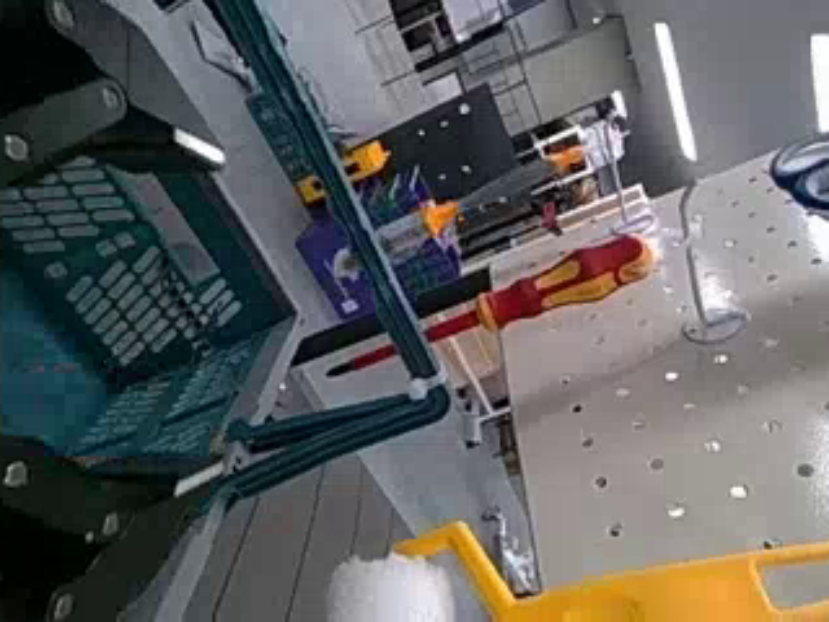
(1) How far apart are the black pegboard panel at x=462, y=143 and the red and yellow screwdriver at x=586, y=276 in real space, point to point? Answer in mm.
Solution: 2899
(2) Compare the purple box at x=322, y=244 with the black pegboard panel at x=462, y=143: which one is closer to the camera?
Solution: purple box
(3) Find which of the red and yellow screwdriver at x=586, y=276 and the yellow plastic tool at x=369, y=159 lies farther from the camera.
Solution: yellow plastic tool
